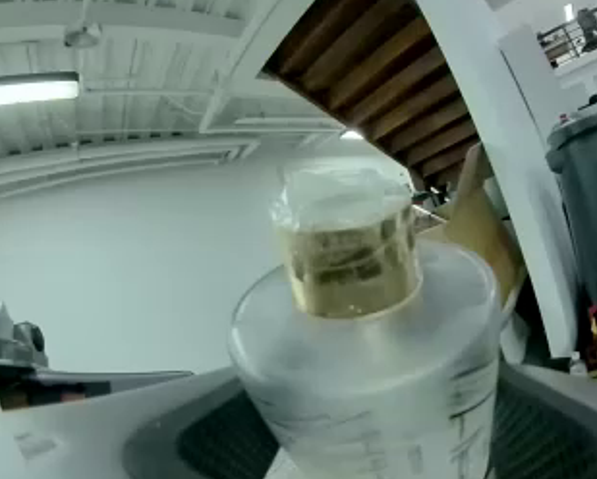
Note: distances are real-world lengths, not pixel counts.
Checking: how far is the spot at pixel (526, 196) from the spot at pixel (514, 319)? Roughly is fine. approximately 0.8 metres
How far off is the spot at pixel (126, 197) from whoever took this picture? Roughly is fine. approximately 2.9 metres
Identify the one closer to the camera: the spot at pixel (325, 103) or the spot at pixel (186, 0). the spot at pixel (186, 0)
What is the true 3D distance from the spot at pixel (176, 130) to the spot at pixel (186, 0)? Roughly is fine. approximately 1.7 metres
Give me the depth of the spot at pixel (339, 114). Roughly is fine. approximately 2.6 metres
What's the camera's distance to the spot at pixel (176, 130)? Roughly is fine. approximately 3.1 metres
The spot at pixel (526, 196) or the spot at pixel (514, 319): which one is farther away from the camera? the spot at pixel (514, 319)
